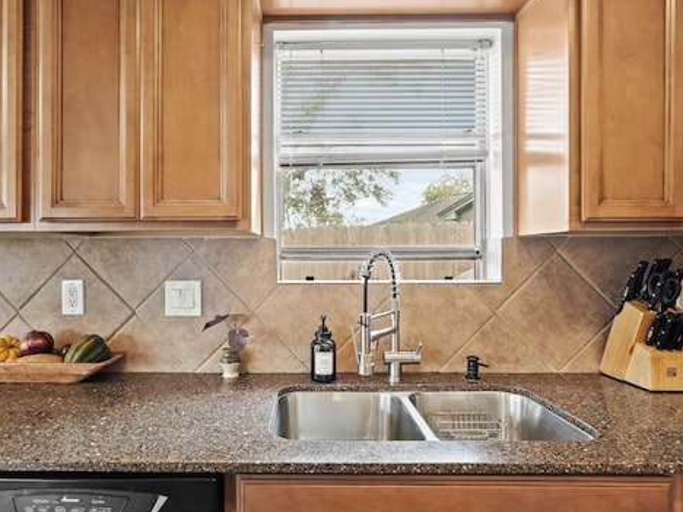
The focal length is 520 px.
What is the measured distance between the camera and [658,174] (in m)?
1.50

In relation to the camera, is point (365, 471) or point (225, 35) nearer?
point (365, 471)

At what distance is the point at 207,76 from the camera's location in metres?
1.43

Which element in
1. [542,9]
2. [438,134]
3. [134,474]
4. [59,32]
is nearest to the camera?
[134,474]

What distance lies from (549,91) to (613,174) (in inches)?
12.8

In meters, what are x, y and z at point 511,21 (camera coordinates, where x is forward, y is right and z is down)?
(1.89, 0.59, -0.83)

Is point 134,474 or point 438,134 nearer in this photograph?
point 134,474

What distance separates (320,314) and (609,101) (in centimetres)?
107

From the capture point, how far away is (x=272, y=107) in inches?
74.5

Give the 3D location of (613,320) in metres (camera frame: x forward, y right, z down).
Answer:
(1.85, 0.92, 0.22)

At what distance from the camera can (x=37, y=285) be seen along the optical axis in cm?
174

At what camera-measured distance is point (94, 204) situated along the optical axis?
1402 mm

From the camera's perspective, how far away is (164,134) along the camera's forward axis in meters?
1.42

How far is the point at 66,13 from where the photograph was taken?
140 cm

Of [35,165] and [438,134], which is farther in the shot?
[438,134]

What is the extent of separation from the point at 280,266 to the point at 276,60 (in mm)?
771

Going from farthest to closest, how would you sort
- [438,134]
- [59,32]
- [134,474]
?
1. [438,134]
2. [59,32]
3. [134,474]

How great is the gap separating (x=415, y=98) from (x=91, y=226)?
4.10ft

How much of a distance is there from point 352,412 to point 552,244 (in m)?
0.91

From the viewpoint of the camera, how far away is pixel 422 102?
1994mm

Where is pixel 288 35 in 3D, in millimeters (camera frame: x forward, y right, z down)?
(1919, -202, -820)

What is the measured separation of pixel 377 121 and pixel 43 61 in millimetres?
1135

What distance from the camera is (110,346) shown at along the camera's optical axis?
1.75 meters
